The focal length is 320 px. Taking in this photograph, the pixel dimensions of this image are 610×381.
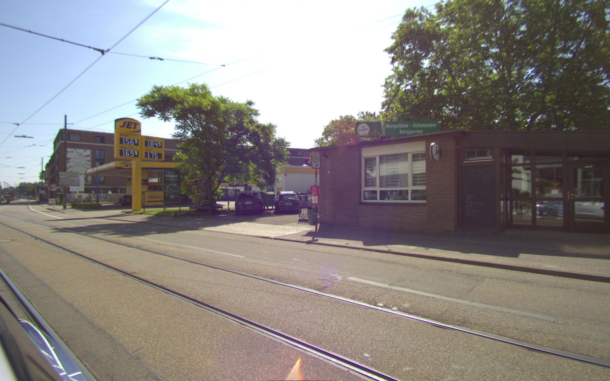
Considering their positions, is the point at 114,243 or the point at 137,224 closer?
the point at 114,243

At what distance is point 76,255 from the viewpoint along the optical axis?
8246mm

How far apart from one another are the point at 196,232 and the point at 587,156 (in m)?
14.6

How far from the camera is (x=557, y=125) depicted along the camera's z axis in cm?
2375

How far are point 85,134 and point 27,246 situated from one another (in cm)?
8401

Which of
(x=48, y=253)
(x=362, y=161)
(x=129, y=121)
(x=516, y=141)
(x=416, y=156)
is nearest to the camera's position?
(x=48, y=253)

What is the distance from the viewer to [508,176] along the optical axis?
430 inches

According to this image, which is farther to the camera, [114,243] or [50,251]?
[114,243]

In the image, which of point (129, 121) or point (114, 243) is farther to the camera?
point (129, 121)

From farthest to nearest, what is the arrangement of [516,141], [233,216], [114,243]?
[233,216], [114,243], [516,141]

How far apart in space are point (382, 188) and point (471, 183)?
10.8 feet

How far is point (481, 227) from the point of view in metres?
10.5

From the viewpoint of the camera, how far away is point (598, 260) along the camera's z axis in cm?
667

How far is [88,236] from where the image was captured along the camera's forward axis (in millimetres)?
11925

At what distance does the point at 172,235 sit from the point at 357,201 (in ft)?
24.8

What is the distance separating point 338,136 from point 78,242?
6582cm

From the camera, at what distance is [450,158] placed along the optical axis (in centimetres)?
1080

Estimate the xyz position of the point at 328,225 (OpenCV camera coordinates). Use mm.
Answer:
(1282, 1573, 14104)

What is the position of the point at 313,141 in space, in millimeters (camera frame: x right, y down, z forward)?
(3336, -11497, 78363)

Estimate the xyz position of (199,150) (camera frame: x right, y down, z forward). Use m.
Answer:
(-8.36, -3.16, 26.47)

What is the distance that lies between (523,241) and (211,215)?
18.4 m

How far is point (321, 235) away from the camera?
38.8 ft

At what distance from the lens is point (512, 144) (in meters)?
9.86
